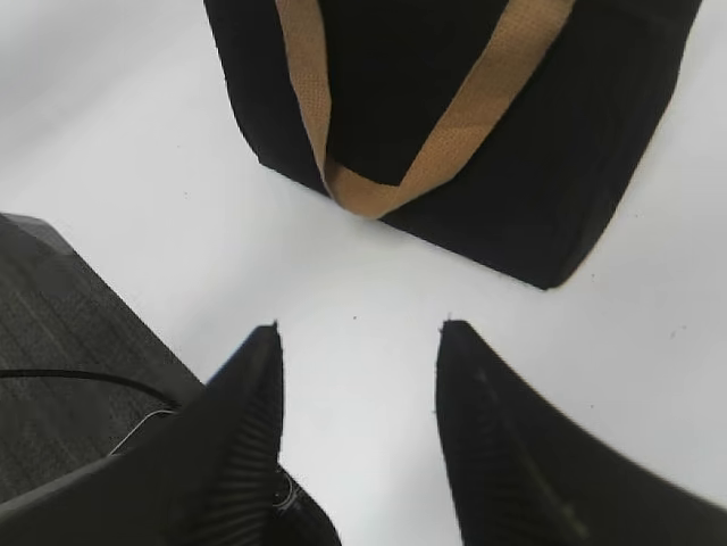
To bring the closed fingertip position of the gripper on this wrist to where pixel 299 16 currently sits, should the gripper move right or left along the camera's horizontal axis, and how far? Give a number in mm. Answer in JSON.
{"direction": "left", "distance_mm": 32}

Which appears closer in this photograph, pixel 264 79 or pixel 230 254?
pixel 264 79

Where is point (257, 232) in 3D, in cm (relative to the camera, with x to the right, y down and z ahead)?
(-8.3, -1.5, 42.7)

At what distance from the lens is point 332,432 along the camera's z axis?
368 millimetres

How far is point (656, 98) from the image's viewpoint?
0.24 metres

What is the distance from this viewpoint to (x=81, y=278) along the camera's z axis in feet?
4.25

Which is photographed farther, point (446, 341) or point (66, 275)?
point (66, 275)

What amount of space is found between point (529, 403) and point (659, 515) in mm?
29

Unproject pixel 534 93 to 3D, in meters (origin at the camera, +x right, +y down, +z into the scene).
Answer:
(0.075, -0.070, 0.249)

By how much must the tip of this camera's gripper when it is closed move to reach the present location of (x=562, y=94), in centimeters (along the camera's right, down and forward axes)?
(8.7, -9.4, 12.3)

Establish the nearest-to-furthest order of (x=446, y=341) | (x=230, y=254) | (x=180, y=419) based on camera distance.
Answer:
1. (x=180, y=419)
2. (x=446, y=341)
3. (x=230, y=254)

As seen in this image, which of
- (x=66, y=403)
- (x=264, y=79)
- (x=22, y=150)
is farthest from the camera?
(x=66, y=403)

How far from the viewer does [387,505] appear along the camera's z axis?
13.68 inches

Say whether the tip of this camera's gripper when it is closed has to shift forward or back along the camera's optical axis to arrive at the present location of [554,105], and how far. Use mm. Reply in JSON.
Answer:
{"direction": "forward", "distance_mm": 129}

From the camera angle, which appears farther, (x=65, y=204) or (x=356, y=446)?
(x=65, y=204)

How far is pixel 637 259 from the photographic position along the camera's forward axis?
1.231 feet

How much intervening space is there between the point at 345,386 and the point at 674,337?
213 mm

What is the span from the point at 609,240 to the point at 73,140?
0.44 meters

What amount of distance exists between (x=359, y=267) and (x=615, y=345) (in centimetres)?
17.7

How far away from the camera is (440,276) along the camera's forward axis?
1.286 ft

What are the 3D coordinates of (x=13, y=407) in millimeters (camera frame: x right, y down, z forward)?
(-785, 345, 1249)

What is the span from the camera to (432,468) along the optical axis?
0.35m

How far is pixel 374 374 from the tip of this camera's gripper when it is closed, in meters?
0.26

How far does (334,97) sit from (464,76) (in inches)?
3.43

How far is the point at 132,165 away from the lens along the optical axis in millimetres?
465

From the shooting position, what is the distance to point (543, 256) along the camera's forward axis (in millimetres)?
345

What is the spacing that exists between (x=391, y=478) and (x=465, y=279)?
13.9cm
